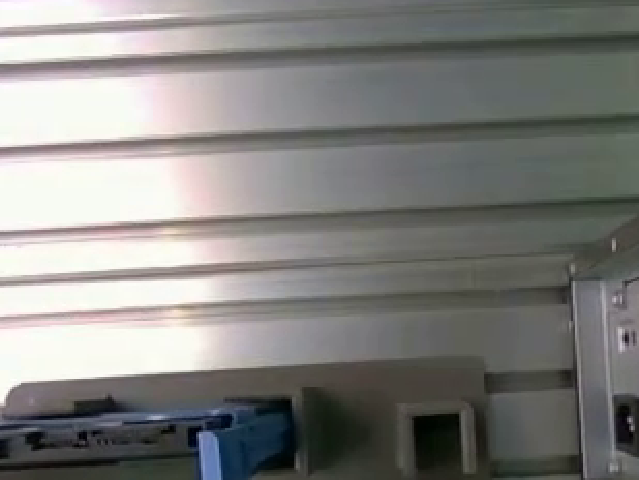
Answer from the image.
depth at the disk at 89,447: 22.8 centimetres.
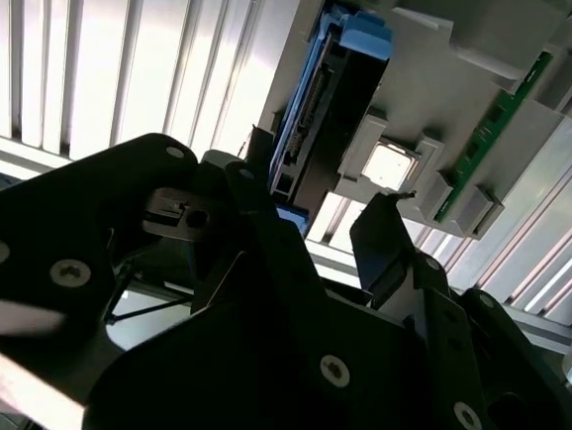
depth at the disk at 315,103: 14.3 centimetres.
